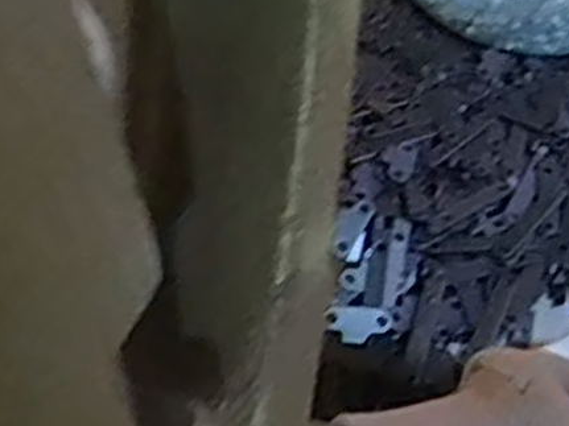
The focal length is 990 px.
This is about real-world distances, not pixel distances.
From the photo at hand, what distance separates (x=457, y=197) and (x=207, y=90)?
0.32 metres

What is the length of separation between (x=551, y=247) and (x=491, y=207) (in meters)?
0.03

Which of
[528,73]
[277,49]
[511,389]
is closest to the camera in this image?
[277,49]

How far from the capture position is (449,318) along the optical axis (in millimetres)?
430

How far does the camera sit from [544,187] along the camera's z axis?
0.47 m

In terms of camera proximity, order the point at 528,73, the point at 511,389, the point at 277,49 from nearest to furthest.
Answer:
the point at 277,49 → the point at 511,389 → the point at 528,73

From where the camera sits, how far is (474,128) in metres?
0.49

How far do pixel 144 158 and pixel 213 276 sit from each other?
0.02 metres

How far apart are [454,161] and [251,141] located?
332mm

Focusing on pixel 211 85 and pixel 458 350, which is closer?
pixel 211 85

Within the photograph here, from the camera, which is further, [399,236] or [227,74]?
[399,236]

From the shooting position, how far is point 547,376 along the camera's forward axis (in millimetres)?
300

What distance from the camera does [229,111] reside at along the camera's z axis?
6.02 inches

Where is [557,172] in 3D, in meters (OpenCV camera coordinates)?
(0.131, -0.020, 0.472)

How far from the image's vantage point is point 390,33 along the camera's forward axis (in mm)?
538

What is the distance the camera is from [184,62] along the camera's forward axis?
0.15m

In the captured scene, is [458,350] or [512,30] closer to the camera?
[458,350]

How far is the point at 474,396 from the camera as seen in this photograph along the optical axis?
0.31 meters

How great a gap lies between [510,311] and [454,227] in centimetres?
4.5

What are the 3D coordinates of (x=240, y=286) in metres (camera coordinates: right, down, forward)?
(-0.007, 0.012, 0.157)

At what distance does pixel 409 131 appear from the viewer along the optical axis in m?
0.48

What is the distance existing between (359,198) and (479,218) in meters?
0.06

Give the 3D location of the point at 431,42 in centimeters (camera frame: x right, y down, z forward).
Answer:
(7.9, -9.2, 53.1)
